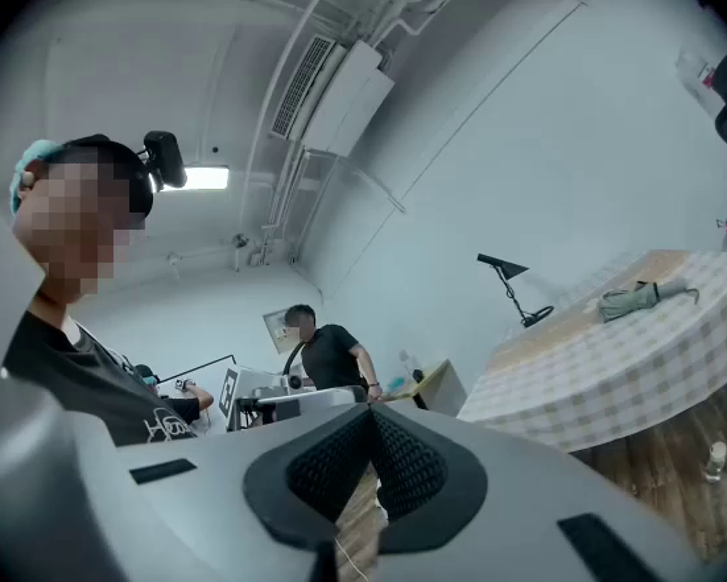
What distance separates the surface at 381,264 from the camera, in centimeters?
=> The estimated depth of the surface at 381,264 from the camera is 205.6 centimeters.
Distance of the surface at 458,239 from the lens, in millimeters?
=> The surface at 458,239 appears at a camera distance of 1455 millimeters.
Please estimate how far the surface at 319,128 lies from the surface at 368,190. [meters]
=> The surface at 319,128 and the surface at 368,190 are 0.762 meters apart.
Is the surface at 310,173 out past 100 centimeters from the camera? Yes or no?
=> yes
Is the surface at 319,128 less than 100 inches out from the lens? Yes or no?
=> yes
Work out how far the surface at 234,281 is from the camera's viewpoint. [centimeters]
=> In this image, the depth of the surface at 234,281 is roughly 242.0 centimeters.
